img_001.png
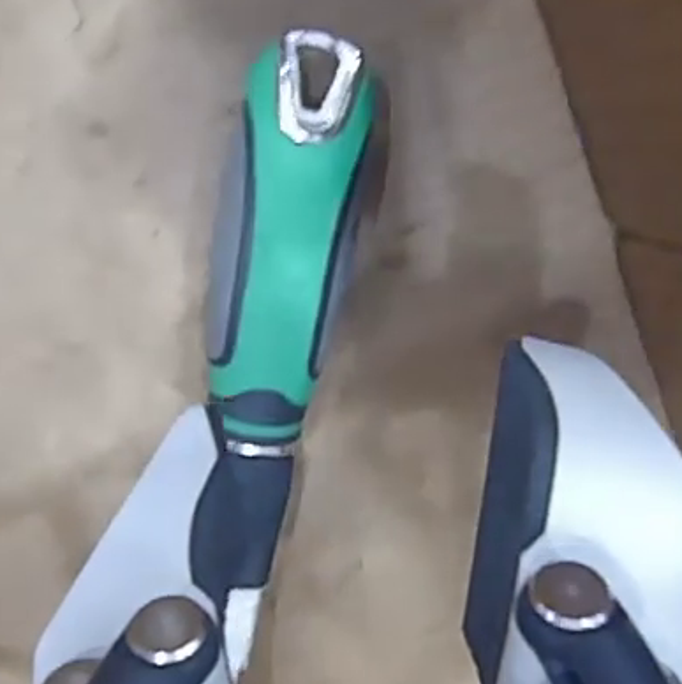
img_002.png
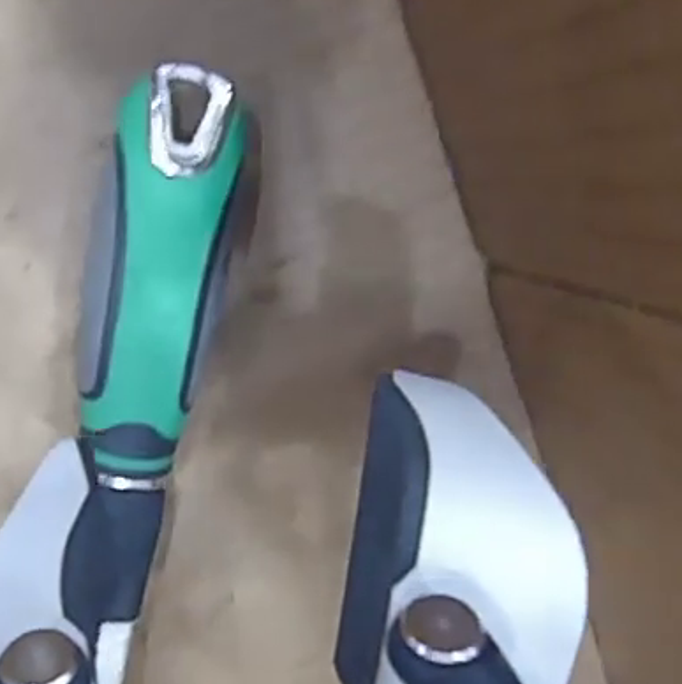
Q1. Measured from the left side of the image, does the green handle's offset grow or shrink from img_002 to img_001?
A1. grow

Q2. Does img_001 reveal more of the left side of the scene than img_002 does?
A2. yes

